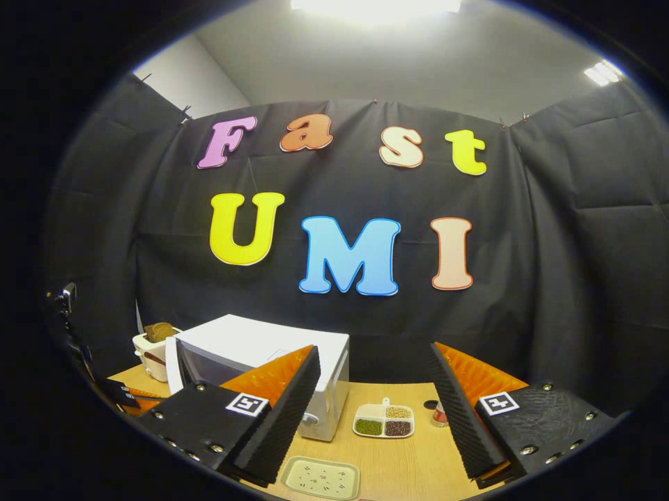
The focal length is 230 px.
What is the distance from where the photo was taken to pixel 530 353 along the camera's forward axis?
16.55 inches

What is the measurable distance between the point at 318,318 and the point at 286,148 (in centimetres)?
77.7

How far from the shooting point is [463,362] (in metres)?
0.101

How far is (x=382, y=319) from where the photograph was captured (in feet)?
2.408

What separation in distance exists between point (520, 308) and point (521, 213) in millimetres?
407

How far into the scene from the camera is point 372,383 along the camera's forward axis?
2.342ft

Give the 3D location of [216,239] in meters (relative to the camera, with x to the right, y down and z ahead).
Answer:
(-0.489, -0.051, 0.821)

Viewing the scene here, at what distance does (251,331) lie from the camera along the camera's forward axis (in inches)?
21.43

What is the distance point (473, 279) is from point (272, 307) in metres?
0.754

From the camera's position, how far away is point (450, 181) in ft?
2.444

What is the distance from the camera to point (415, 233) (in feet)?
2.453

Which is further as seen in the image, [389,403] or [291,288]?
[291,288]

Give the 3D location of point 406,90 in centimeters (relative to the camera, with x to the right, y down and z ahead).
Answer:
(47.5, -143.2, 122.8)

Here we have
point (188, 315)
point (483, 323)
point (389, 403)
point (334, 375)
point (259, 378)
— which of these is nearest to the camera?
point (259, 378)

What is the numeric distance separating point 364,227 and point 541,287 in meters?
0.654

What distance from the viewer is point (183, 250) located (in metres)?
0.826

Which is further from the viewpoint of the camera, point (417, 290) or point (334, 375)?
point (417, 290)
